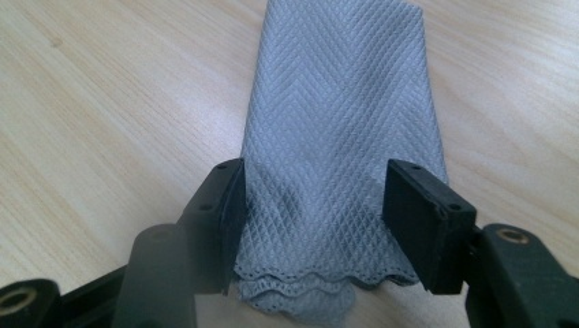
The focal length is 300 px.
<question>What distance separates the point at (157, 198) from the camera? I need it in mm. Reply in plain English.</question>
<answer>The point at (157, 198) appears at a camera distance of 115 millimetres.</answer>
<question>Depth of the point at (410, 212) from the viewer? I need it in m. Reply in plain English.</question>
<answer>In this image, the depth of the point at (410, 212) is roughly 0.077 metres.</answer>
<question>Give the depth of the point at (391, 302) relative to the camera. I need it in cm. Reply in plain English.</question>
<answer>The depth of the point at (391, 302) is 9.6 centimetres.</answer>
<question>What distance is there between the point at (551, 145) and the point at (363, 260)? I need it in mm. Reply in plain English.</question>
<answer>The straight-line distance between the point at (551, 145) and the point at (363, 260) is 102 millimetres.</answer>
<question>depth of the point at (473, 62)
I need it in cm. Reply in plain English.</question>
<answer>Looking through the camera, the point at (473, 62) is about 14.3 centimetres away.</answer>
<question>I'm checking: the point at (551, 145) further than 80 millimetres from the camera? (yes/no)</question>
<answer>yes</answer>
